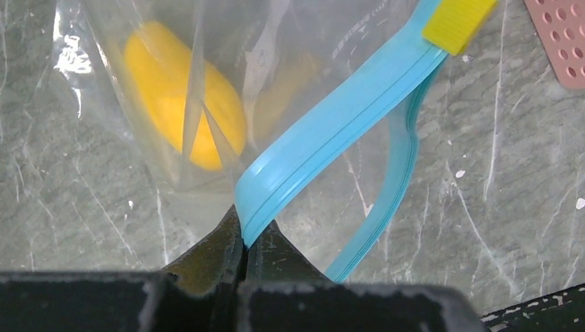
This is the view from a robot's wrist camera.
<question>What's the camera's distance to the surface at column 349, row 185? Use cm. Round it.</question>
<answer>Roughly 34 cm.</answer>
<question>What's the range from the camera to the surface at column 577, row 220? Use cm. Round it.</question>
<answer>Depth: 35 cm.</answer>
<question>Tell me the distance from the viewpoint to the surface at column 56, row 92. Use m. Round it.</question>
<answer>0.32 m or so.</answer>
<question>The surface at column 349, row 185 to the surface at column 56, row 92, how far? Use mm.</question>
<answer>I get 264 mm.</answer>
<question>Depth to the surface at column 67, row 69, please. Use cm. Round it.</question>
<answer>Maybe 31 cm.</answer>
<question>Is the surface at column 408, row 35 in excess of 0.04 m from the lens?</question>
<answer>yes</answer>
